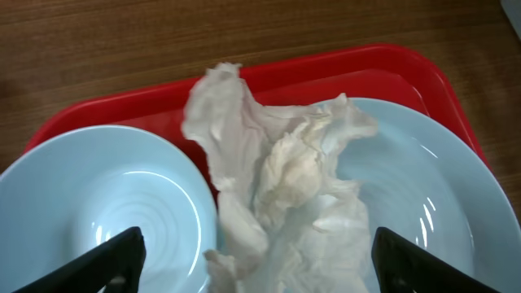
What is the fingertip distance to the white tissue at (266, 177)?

53 mm

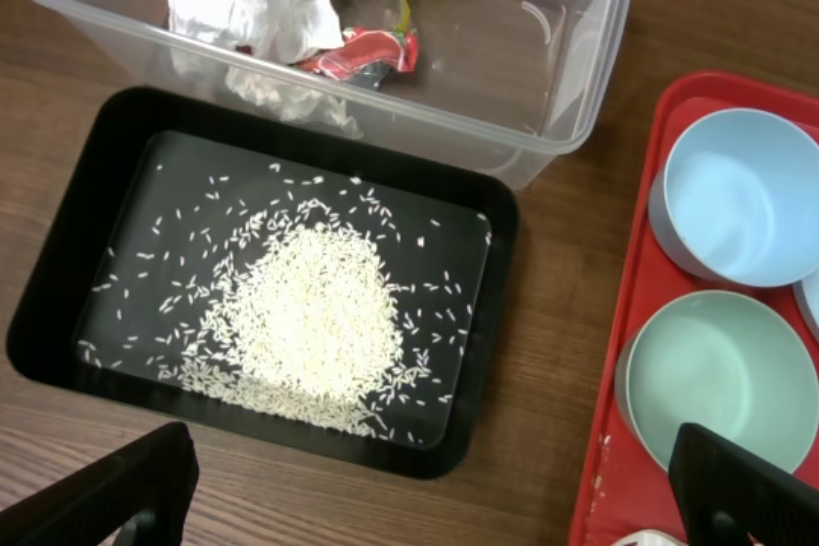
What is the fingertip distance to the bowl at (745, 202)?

360 mm

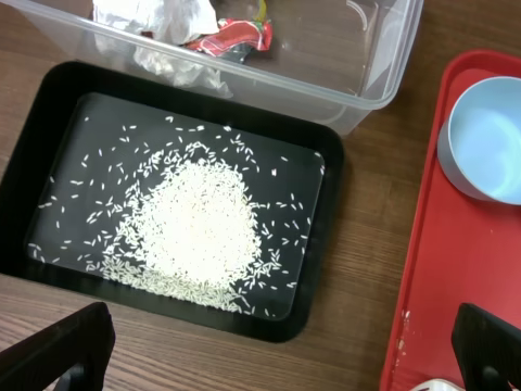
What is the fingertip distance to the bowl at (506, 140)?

362 mm

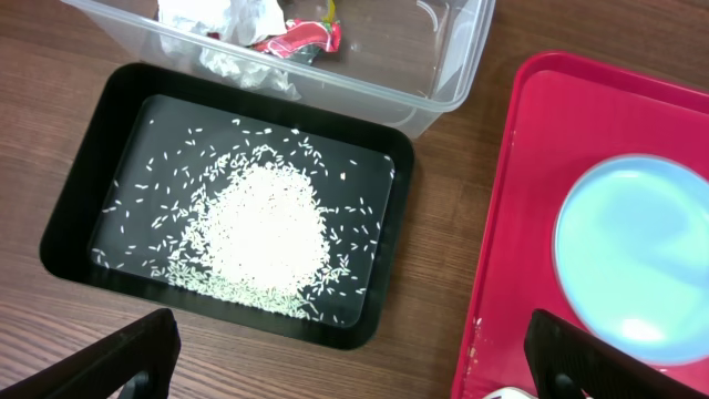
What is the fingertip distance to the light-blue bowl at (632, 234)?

369 mm

